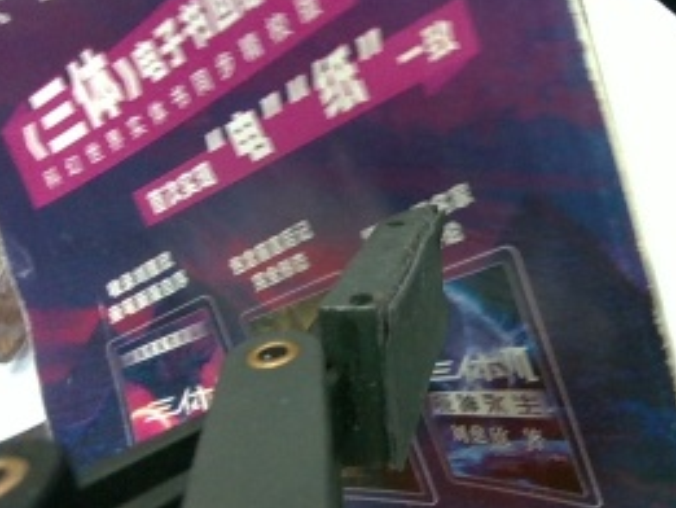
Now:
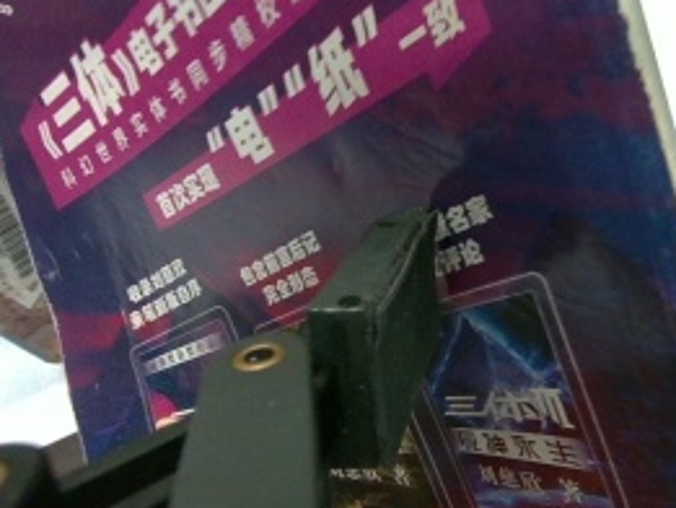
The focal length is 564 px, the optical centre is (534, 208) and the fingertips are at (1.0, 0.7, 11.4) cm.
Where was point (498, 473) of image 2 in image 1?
[469, 430]
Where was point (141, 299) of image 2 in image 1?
[121, 293]
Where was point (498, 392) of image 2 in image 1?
[471, 356]
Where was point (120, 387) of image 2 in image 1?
[94, 380]
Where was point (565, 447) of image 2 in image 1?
[530, 399]
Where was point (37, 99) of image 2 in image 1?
[25, 103]
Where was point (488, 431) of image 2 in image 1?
[461, 392]
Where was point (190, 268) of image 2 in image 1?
[177, 260]
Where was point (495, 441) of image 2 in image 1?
[468, 401]
